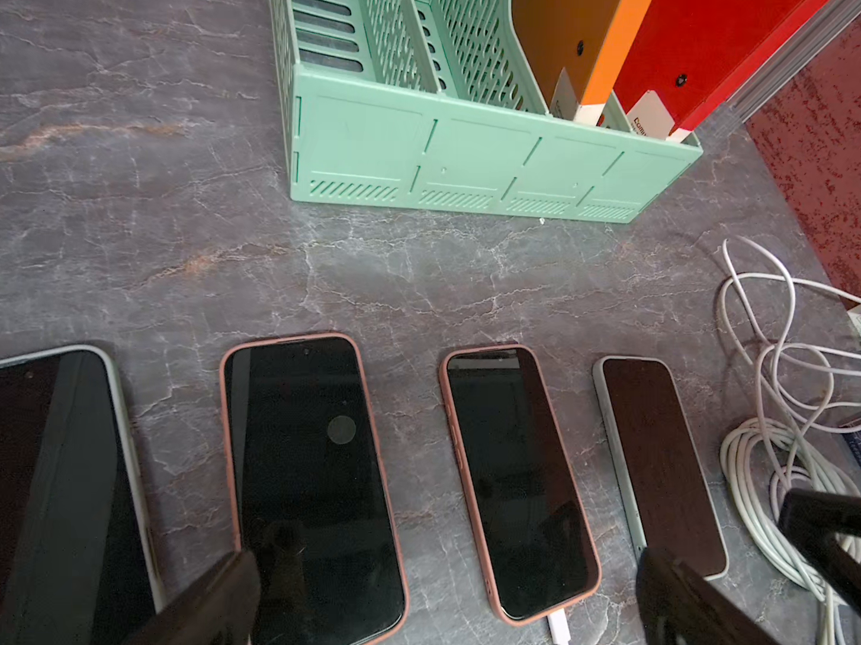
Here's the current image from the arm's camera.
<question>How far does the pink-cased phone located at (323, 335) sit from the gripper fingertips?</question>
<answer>I'd put it at 0.165 m.</answer>
